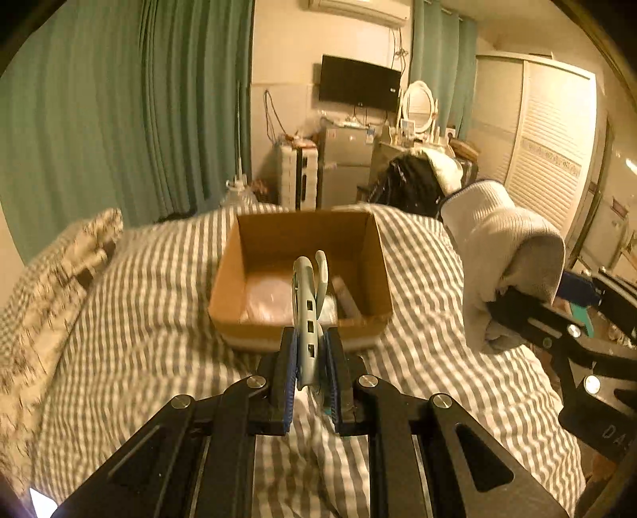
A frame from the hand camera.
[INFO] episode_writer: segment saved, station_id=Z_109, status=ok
Along the viewing direction, how far away is the spot at pixel column 424, row 79, in centimeters?
159.6
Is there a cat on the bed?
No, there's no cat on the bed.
Looking at this photo, what's the depth of the grey-and-white checked cover @ column 139, row 318, in centimeters?
31.2
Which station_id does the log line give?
Z_109
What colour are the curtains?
The curtains are green, leaning teal.
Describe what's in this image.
A wrist or gripper camera view of a bedroom, with dark gripper jaws in front of an open box on a checked bed cover, another arm holding a light cloth at right, and a TV, fridge and wardrobe behind.
